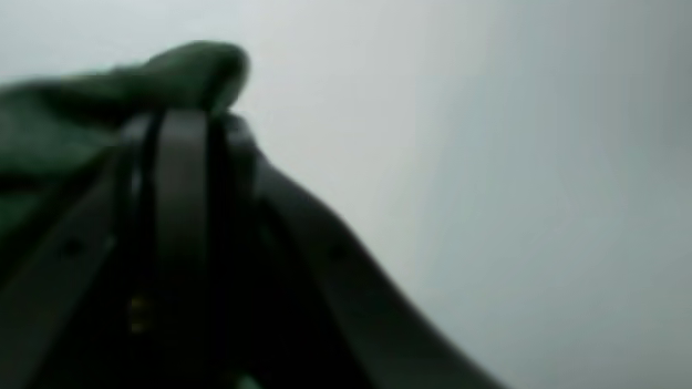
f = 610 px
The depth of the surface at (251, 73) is 0.149 meters.
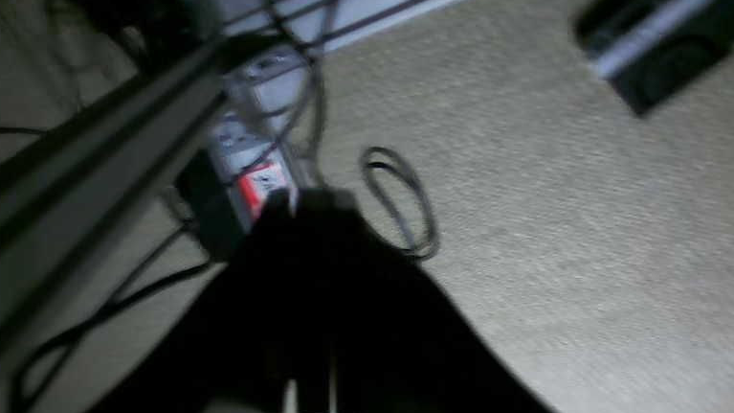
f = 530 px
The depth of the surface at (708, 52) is 0.605 meters.
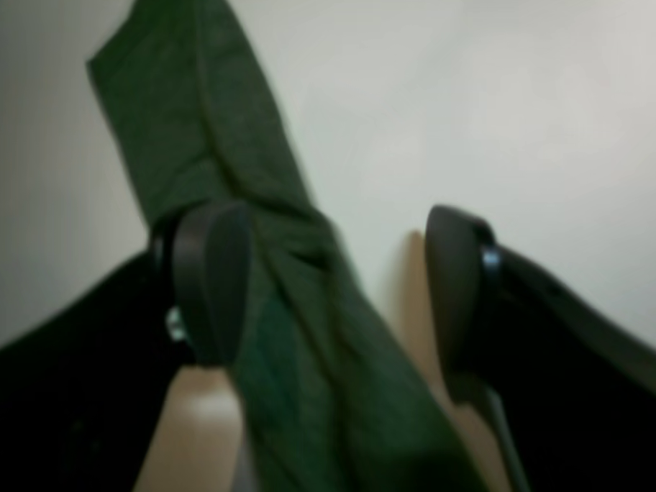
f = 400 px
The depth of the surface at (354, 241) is 0.146 meters.
